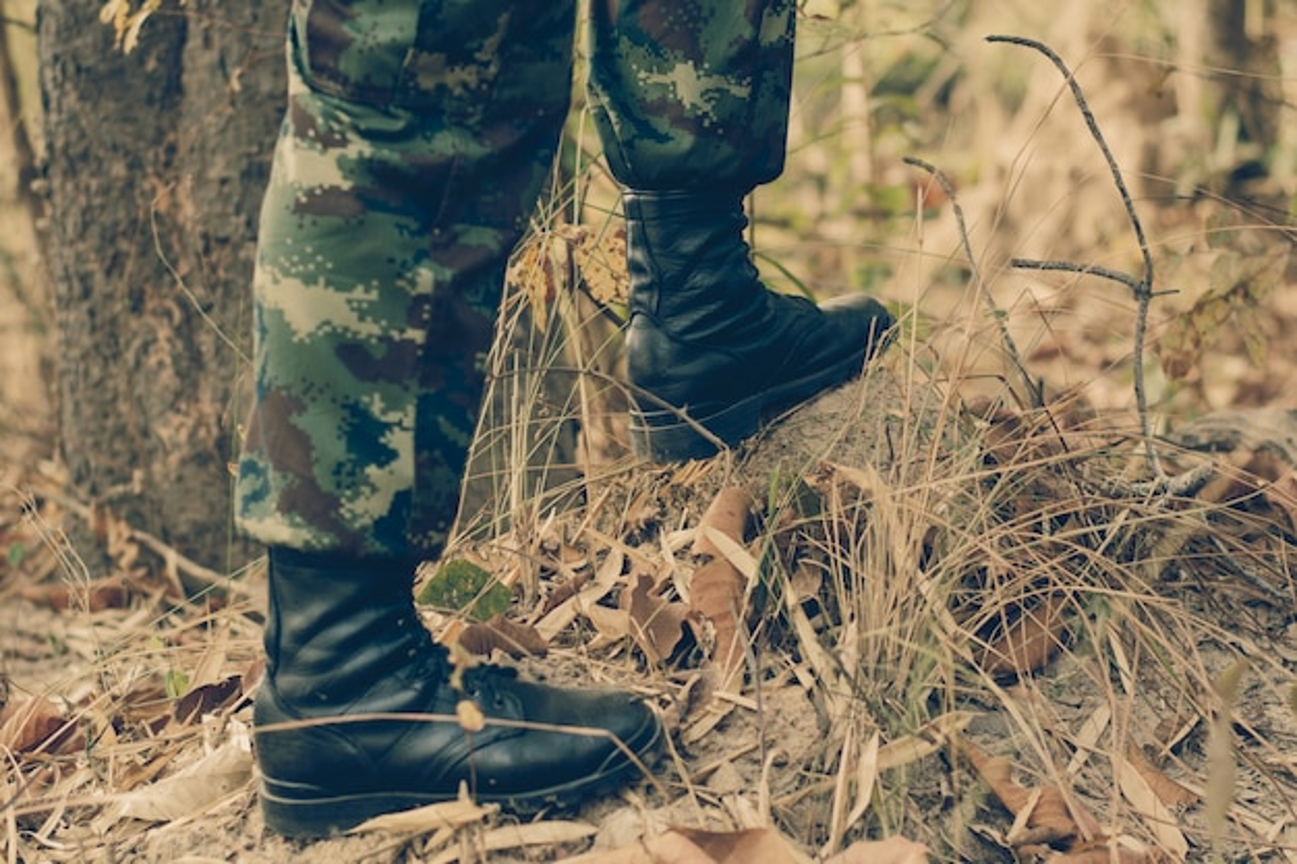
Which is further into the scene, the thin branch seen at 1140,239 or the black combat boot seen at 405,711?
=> The thin branch
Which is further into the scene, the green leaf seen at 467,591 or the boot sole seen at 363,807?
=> The green leaf
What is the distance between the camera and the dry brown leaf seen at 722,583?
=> Approximately 1.67 m
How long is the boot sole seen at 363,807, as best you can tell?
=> Approximately 0.28 m
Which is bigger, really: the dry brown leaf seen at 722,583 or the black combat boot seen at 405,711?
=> The black combat boot
